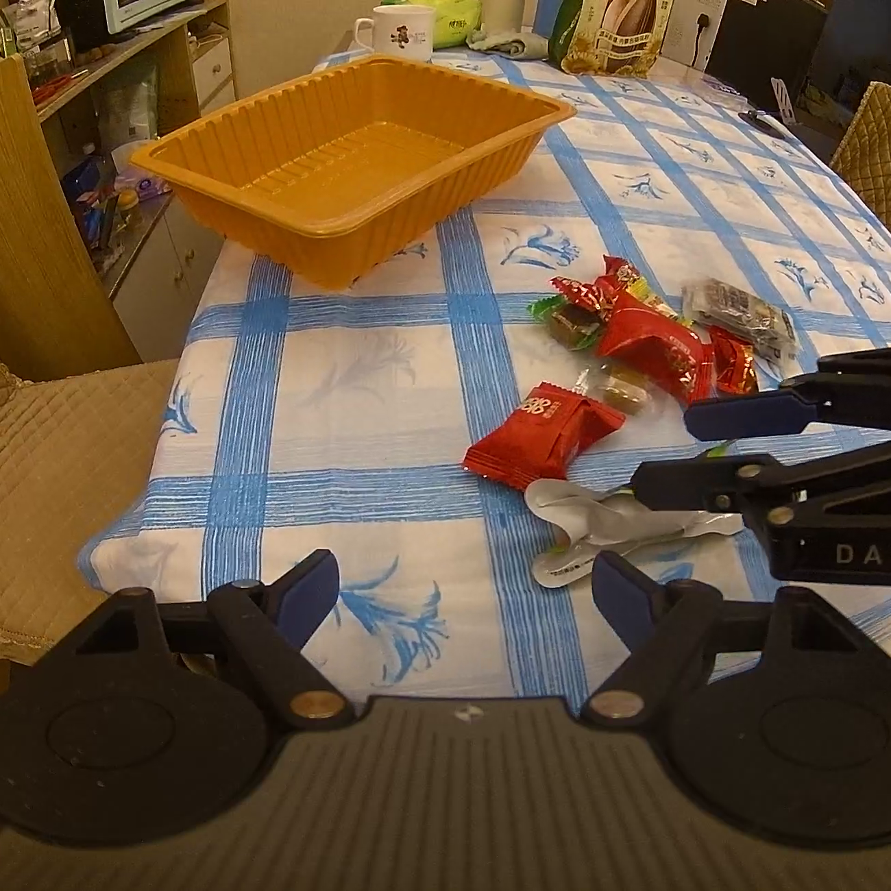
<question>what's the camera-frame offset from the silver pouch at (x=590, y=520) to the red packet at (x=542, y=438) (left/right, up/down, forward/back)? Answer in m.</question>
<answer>Left by 0.018 meters / up by 0.033 meters / forward by 0.013 meters.</answer>
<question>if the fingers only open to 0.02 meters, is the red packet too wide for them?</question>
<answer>Yes.</answer>
